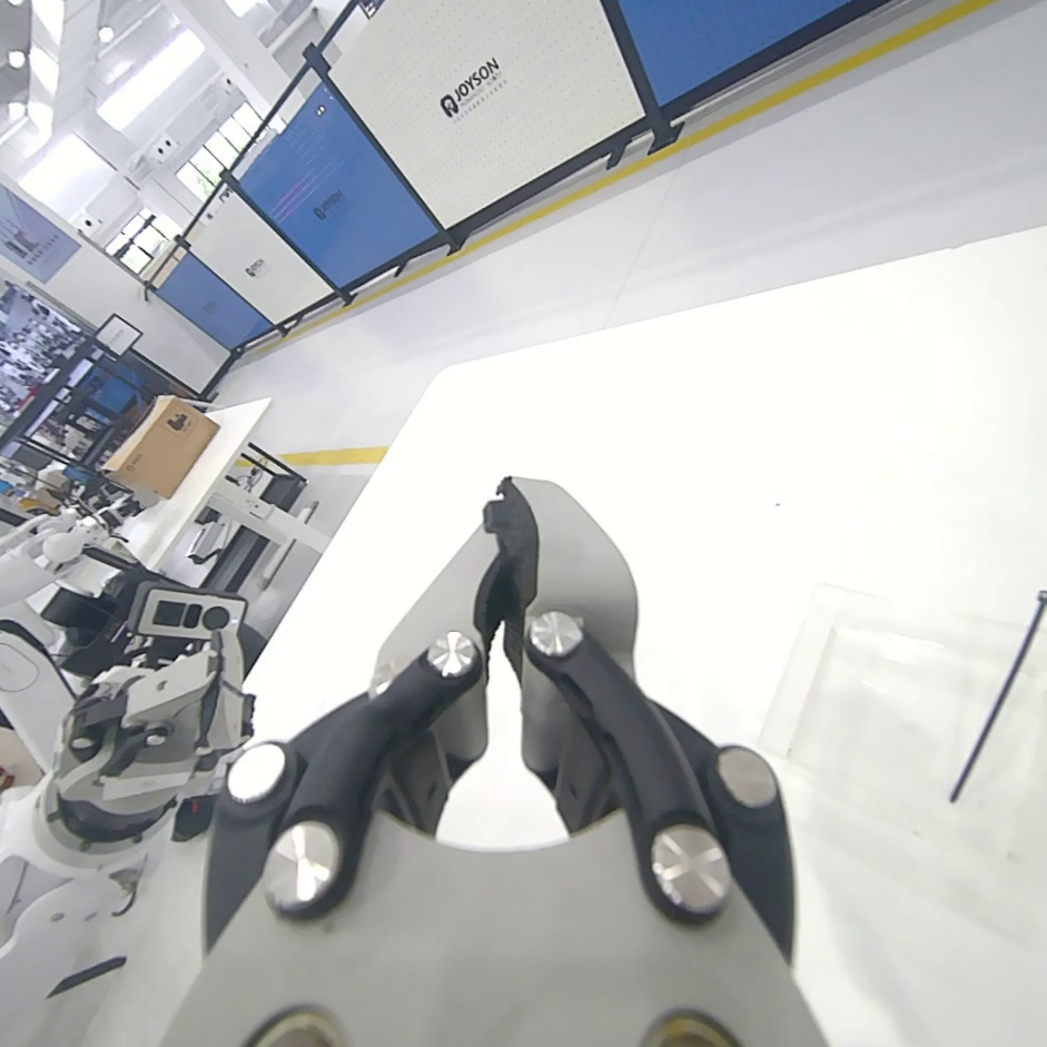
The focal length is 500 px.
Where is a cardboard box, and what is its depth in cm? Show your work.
Location: (158, 453)
Edge pixels: (132, 487), (190, 406)
Size in pixels = √((190 - 132)² + (487 - 406)²) = 100 px
Real size ≈ 32.2 cm
Distance from the camera = focal length · real size / size in pixels = 500 · 32.2 / 100 = 161.0 cm
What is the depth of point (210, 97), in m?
4.396
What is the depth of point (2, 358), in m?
3.670
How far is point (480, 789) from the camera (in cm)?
37.1
